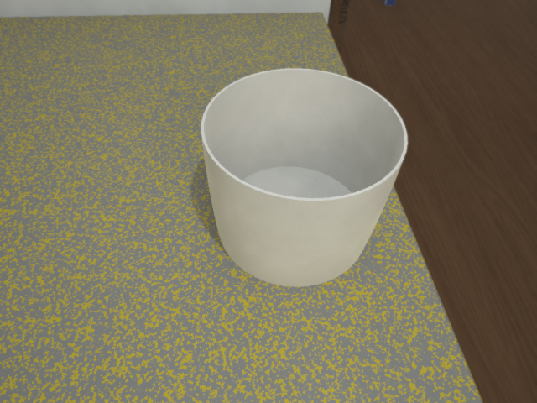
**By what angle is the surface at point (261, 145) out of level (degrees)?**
86

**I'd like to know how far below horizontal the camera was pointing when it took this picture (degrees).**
49

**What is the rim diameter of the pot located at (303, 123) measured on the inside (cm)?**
10.9

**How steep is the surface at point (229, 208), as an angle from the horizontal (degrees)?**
88

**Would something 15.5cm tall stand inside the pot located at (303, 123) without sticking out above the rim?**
No

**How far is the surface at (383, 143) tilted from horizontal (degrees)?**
89

